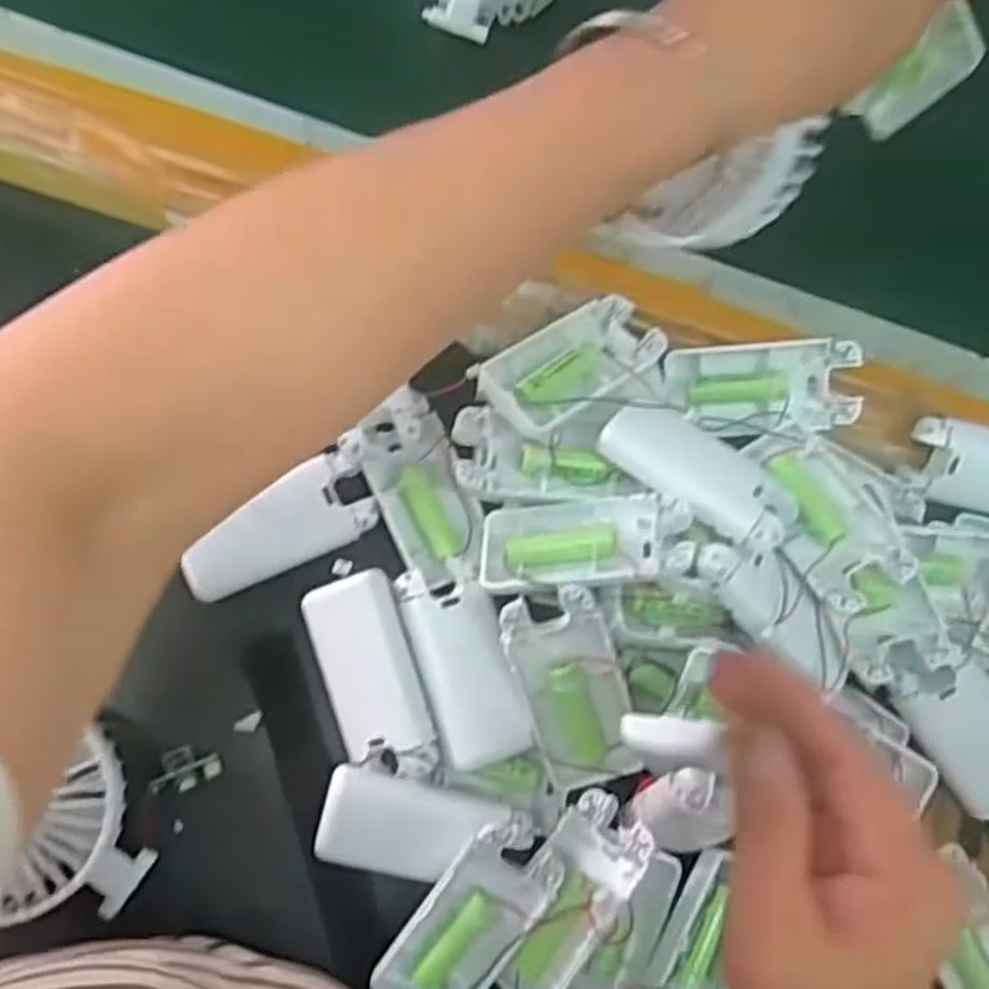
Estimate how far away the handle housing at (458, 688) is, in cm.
39.2
